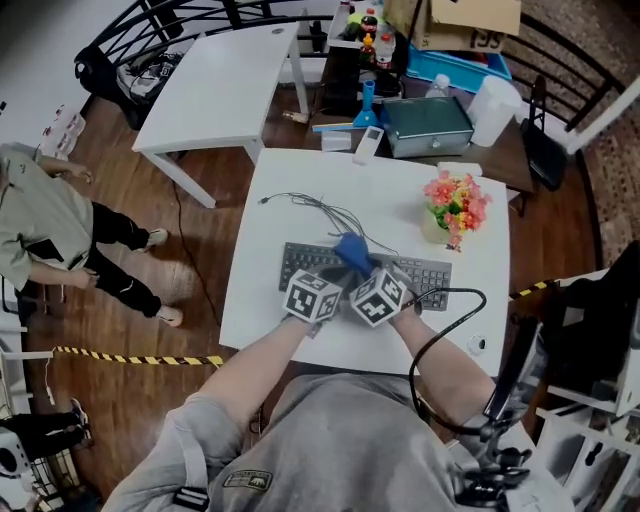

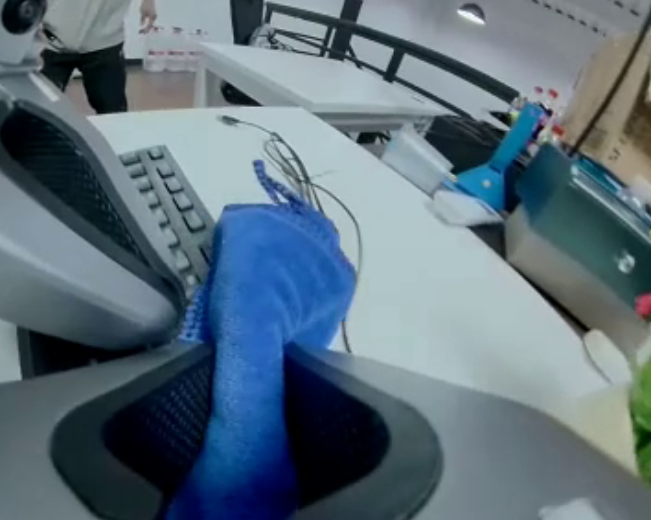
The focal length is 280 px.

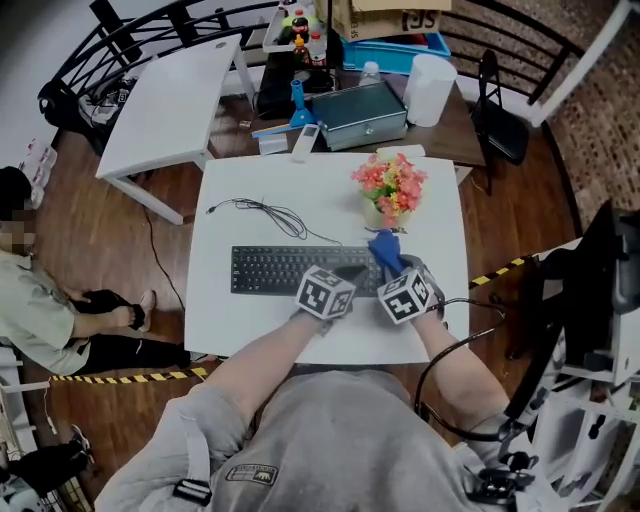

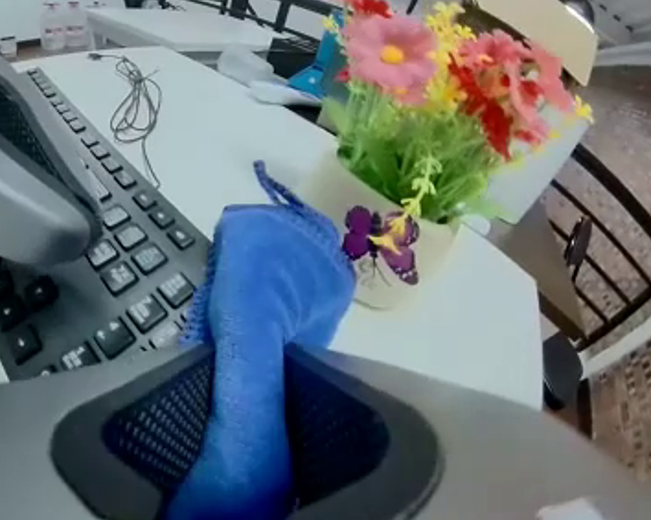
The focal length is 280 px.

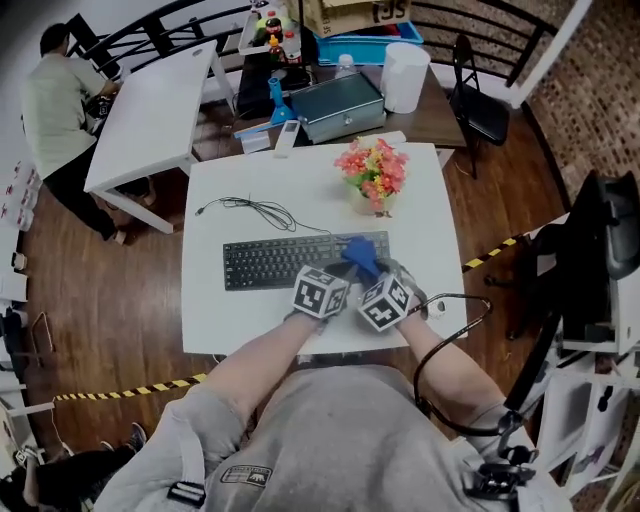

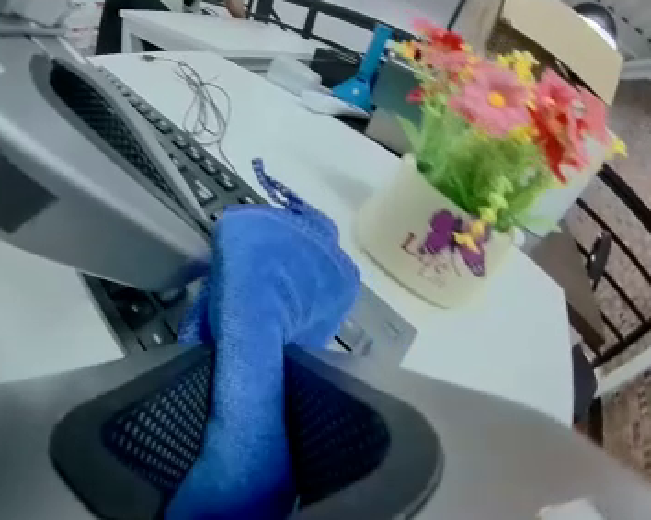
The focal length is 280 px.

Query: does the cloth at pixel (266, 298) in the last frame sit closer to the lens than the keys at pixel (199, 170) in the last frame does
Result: yes
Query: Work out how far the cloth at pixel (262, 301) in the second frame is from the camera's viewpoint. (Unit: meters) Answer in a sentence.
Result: The camera sees the cloth at pixel (262, 301) in the second frame at a depth of 0.102 metres.
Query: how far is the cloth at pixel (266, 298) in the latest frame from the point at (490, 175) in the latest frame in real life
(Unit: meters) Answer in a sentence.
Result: A string stretched from the point at (490, 175) in the latest frame to the cloth at pixel (266, 298) in the latest frame would measure 0.158 metres.
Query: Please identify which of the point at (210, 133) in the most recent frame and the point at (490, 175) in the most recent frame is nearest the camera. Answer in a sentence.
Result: Of the point at (490, 175) in the most recent frame and the point at (210, 133) in the most recent frame, the one nearer the lens is the point at (490, 175) in the most recent frame.
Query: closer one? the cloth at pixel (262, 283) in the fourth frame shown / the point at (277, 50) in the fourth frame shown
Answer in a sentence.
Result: When the cloth at pixel (262, 283) in the fourth frame shown and the point at (277, 50) in the fourth frame shown are compared by distance to the camera, the closer is the cloth at pixel (262, 283) in the fourth frame shown.
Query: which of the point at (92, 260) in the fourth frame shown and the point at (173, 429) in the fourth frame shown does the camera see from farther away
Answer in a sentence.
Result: For the point at (92, 260) in the fourth frame shown versus the point at (173, 429) in the fourth frame shown, the deeper object is the point at (92, 260) in the fourth frame shown.
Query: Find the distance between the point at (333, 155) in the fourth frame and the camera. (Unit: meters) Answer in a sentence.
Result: The depth of the point at (333, 155) in the fourth frame is 0.180 metres.
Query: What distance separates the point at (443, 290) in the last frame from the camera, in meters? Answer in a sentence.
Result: Relative to the camera, the point at (443, 290) in the last frame sits at a depth of 0.227 metres.
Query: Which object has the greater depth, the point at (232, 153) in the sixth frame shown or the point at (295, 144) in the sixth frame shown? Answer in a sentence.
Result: Of the point at (232, 153) in the sixth frame shown and the point at (295, 144) in the sixth frame shown, the more distant from the viewpoint is the point at (295, 144) in the sixth frame shown.
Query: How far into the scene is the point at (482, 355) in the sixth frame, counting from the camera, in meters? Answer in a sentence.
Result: The estimated depth of the point at (482, 355) in the sixth frame from the camera is 0.226 metres.
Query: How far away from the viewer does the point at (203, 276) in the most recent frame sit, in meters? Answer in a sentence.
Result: Along the camera's viewing axis, the point at (203, 276) in the most recent frame is 0.109 metres out.
